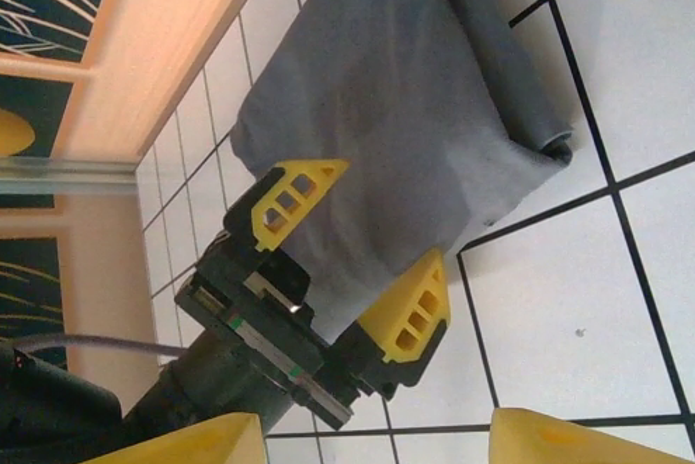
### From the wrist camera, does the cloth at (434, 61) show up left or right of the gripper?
right

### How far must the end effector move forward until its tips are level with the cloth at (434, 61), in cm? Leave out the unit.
21.4

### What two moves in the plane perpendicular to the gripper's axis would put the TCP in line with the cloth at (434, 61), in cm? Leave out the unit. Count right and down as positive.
[3.2, -2.7]

